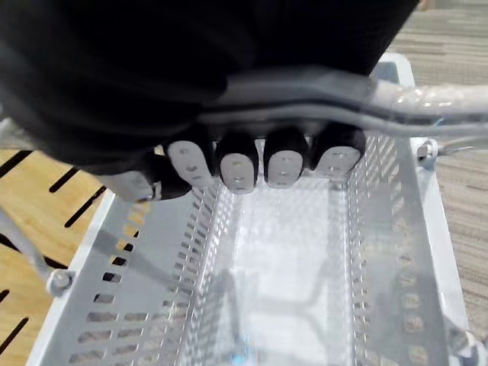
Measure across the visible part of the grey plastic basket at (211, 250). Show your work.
True span: about 24.3 cm
Edges: (78, 250), (451, 250)
Span in the image = 451 - 78 = 373 px
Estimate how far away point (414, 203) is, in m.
0.145
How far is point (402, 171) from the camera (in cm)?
16.5
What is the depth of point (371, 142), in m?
0.226
